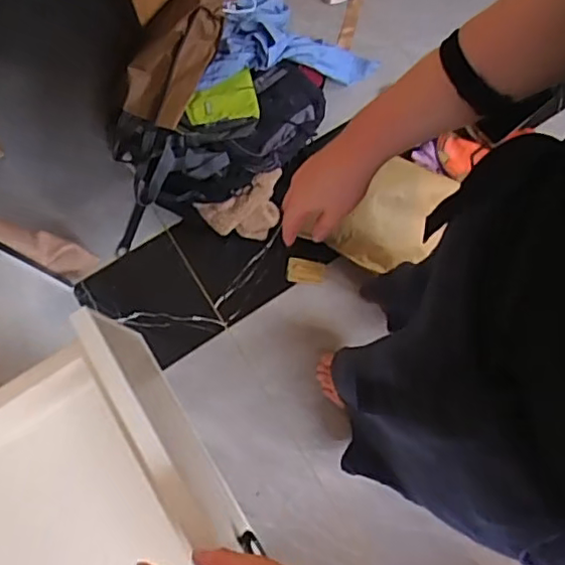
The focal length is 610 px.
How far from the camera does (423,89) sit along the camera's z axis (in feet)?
1.680

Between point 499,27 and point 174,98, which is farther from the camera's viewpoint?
point 174,98

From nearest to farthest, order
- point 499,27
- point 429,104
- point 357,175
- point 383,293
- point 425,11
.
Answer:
point 499,27
point 429,104
point 357,175
point 383,293
point 425,11

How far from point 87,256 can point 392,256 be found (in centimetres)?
74.7

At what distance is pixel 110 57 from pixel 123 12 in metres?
0.127

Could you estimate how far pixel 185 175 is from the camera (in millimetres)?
1417

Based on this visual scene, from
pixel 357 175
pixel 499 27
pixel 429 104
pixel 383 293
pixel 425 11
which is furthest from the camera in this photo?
pixel 425 11

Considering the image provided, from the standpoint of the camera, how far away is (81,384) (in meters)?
0.755

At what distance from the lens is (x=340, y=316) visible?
4.845 feet

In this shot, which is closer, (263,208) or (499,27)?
(499,27)

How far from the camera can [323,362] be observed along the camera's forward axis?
1465 millimetres

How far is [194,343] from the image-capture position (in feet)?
4.849

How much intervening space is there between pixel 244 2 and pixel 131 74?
1.258 feet

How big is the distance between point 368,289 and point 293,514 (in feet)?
1.697

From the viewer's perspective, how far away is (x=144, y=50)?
1432 mm

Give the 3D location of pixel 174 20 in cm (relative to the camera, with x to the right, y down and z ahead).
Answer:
(-26.3, -63.8, 139.3)

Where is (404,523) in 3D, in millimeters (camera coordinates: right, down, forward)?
(266, 511, 1425)

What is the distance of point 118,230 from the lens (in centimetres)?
161.3

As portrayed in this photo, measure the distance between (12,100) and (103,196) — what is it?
1.081 feet

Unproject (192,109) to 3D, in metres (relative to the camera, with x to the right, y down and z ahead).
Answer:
(-0.223, -0.433, 1.457)

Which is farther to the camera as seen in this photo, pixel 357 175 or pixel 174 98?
pixel 174 98

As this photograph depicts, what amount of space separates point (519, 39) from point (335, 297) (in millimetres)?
1073

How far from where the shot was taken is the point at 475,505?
0.544m
